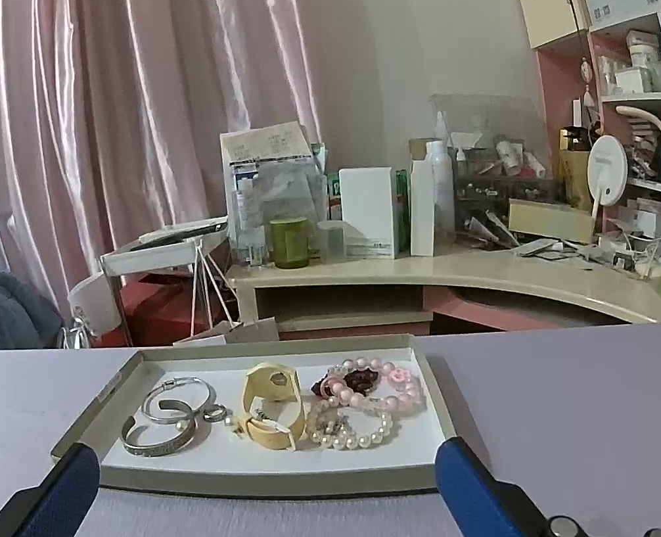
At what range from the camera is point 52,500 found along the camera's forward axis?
0.207 feet

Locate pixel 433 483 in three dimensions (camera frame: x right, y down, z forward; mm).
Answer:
(69, 130, 222)

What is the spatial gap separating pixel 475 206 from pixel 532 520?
0.998m

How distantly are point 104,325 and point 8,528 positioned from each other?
0.736 meters

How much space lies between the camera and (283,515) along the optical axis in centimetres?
21.5

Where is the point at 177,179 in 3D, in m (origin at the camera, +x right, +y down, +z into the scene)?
(-0.400, -0.247, 1.015)

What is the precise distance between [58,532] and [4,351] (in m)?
0.623

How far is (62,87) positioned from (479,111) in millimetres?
1168

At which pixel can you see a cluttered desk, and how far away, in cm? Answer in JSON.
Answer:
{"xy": [466, 275], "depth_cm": 71.8}

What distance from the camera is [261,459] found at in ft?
0.881

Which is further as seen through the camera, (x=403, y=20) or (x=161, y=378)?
(x=403, y=20)

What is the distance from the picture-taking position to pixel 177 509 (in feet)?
0.713

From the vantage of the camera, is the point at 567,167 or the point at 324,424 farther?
the point at 567,167

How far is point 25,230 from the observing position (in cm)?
101.2

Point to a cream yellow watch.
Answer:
(272,410)

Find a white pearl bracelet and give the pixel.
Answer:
[350,438]

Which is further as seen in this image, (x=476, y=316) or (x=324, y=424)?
(x=476, y=316)

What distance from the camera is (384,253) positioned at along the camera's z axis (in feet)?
2.730

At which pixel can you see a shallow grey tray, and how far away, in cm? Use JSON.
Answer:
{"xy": [269, 482], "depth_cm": 22.1}

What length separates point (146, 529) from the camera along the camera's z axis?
0.647 feet

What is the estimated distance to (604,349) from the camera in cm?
38.4
